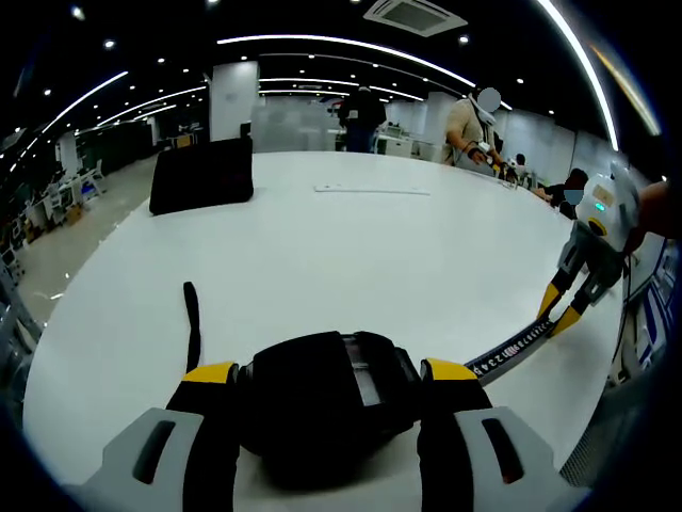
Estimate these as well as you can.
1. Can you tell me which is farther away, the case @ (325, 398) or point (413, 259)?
point (413, 259)
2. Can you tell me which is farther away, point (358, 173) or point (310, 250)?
point (358, 173)
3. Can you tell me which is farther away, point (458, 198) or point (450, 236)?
point (458, 198)
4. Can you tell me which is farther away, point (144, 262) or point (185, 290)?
point (144, 262)
